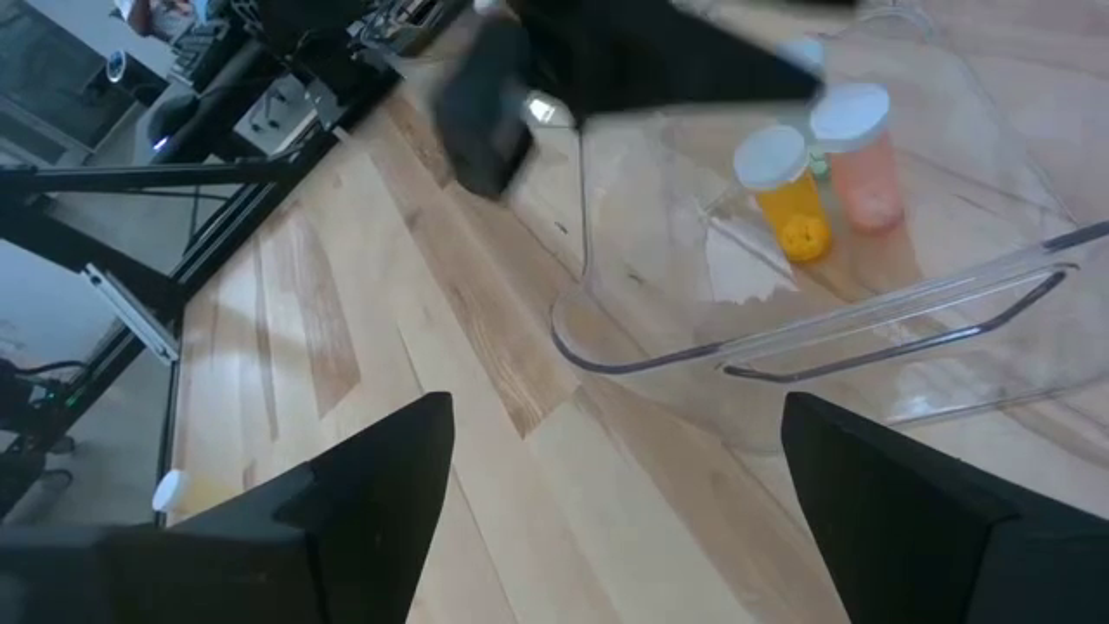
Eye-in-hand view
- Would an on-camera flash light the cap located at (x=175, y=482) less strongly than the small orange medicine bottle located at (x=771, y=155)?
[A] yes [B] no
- A
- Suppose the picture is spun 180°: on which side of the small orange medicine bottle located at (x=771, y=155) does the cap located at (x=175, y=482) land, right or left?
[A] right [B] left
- A
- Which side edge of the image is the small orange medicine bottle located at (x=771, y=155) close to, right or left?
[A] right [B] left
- A
